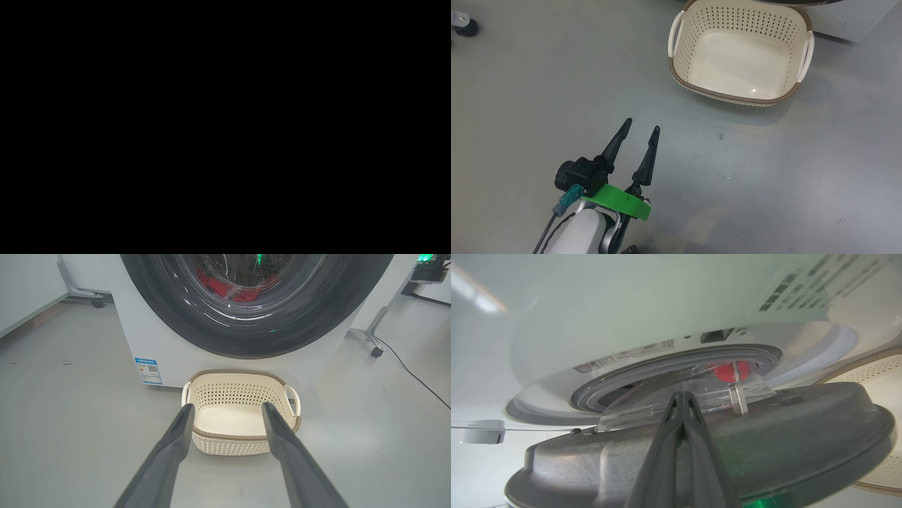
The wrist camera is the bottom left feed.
The nearer to the camera, of the spot at (205, 311) and the washing machine at pixel (169, 342), is the spot at (205, 311).
A string stretched from the washing machine at pixel (169, 342) to the red clothes at pixel (242, 290) would measure 19.6 cm.
From the lens, the spot at (299, 422) is about 38.6 cm away.
Comparing the red clothes at pixel (242, 290) with the spot at (120, 435), the nearer to the camera is the red clothes at pixel (242, 290).
